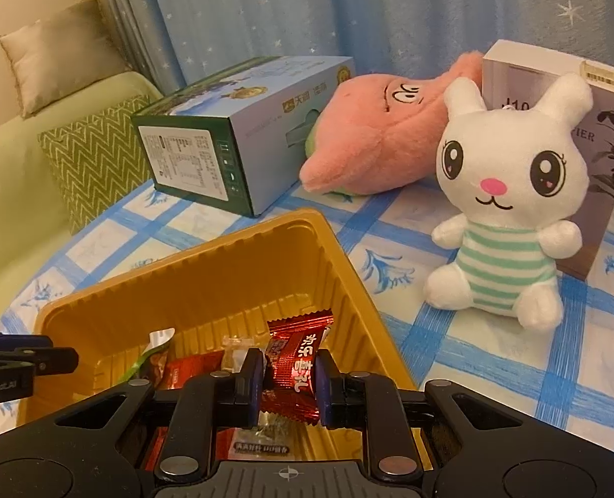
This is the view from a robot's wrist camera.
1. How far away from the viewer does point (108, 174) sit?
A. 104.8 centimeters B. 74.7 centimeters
A
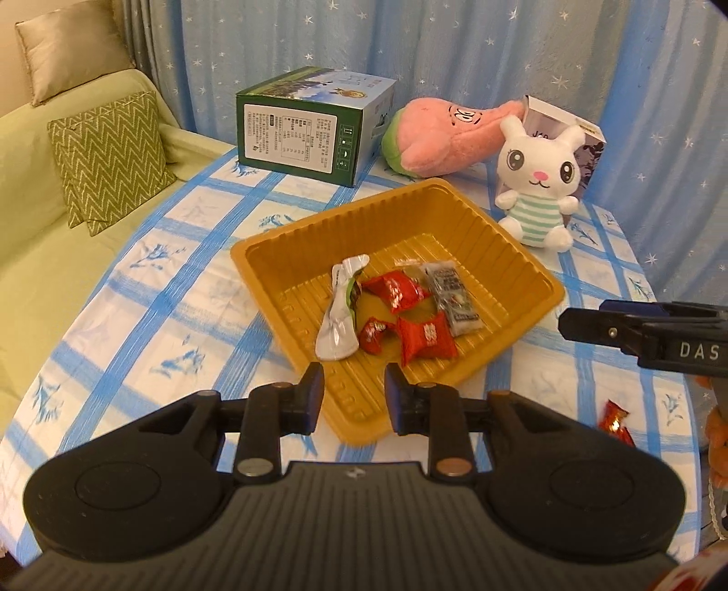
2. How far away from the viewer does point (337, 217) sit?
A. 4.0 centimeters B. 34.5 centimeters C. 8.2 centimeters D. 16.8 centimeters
B
